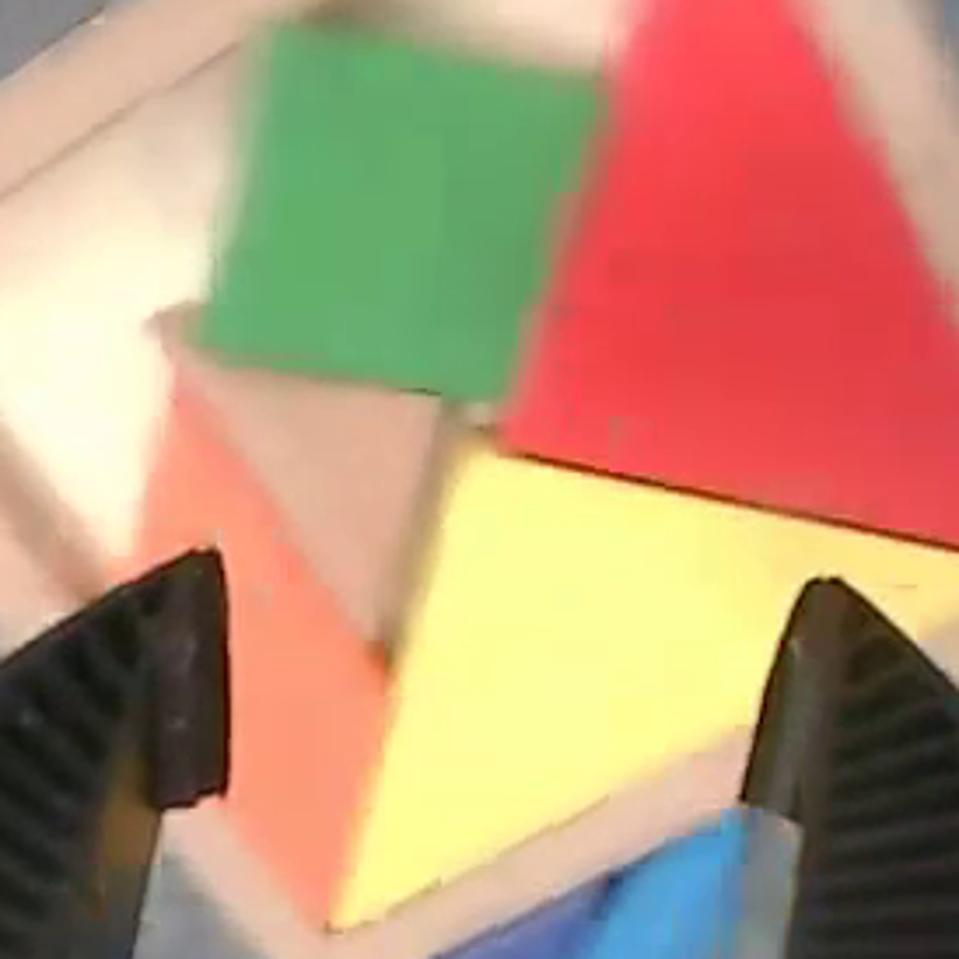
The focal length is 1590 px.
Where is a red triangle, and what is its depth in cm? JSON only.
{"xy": [743, 341], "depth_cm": 17.5}
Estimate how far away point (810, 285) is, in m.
0.173
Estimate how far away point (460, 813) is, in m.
0.195
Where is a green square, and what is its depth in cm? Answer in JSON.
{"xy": [411, 169], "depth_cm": 16.9}
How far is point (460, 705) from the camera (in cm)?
18.9
